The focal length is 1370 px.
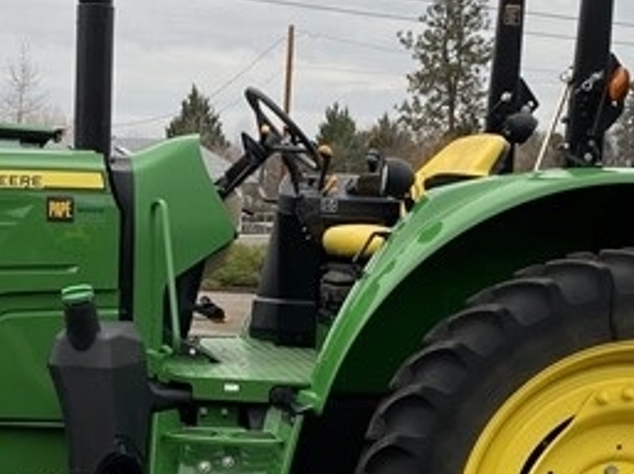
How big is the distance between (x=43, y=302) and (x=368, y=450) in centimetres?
104

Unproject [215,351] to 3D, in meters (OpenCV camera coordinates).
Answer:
(-0.31, 0.36, 4.23)

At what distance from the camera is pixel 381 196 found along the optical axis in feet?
15.8

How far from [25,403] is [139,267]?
0.50 m

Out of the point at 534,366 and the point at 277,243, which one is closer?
the point at 534,366

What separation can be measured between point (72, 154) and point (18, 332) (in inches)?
21.1

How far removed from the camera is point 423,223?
3.71 meters

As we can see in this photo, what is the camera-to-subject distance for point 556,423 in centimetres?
355

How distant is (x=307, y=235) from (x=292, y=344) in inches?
14.6

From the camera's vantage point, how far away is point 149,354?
381cm

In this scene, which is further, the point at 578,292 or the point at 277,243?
the point at 277,243

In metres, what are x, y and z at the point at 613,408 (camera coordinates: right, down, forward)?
(0.76, 0.44, 3.57)

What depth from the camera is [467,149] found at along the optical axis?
15.0 ft

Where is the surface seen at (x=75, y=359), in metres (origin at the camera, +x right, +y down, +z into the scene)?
(-0.62, 0.31, 3.46)

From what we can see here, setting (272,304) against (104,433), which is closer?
(104,433)

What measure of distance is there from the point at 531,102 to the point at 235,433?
199 cm

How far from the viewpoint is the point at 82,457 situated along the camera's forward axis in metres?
3.45

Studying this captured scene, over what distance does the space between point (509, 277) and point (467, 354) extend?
22.4 inches

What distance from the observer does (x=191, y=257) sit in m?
4.00

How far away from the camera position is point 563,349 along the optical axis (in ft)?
11.3

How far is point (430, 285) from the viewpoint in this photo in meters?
3.85
